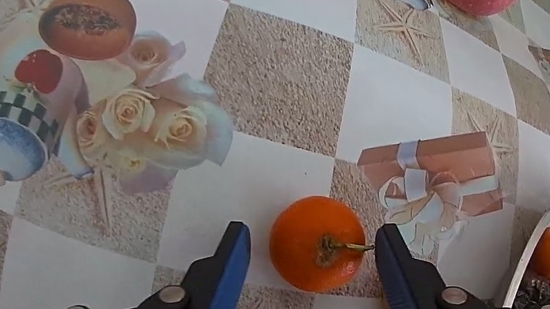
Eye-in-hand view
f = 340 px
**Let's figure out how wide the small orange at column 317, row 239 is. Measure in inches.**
roughly 1.3in

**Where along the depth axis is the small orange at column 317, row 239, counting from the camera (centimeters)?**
Looks like 10.8cm.

